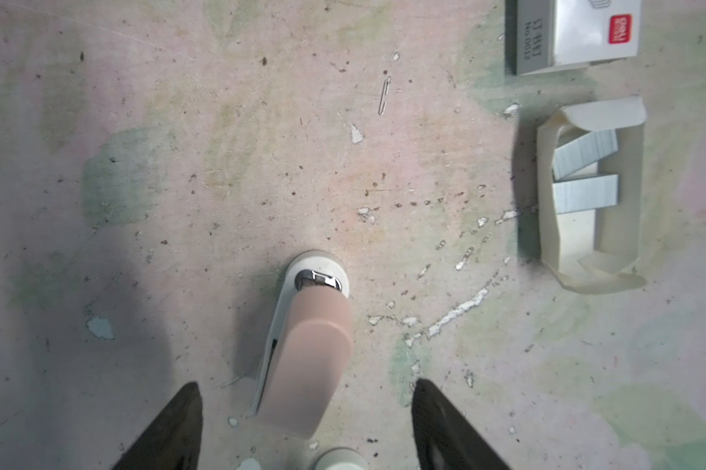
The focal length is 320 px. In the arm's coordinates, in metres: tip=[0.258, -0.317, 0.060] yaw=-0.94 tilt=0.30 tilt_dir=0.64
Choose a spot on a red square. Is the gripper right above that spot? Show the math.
Red square: pixel (619, 30)
Going straight down, the gripper lands at: (302, 371)
Error right in the picture: about 0.109 m
Error up in the picture: about 0.104 m
Picture right, in the arm's axes = (cos(yaw), sin(yaw)) = (cos(-0.94), sin(-0.94)) = (0.590, -0.808)
Picture up, in the arm's axes = (-sin(yaw), cos(yaw)) = (0.808, 0.590)
Move = error right * picture right + error up * picture up = 0.109 * (0.590, -0.808) + 0.104 * (0.808, 0.590) = (0.148, -0.027) m
New position = tip + move = (0.258, -0.317) + (0.148, -0.027) = (0.406, -0.344) m
Distance to move = sqrt(0.148^2 + (-0.027)^2) = 0.150 m
Lined up (within 0.02 m)? 0.150 >= 0.02, so no
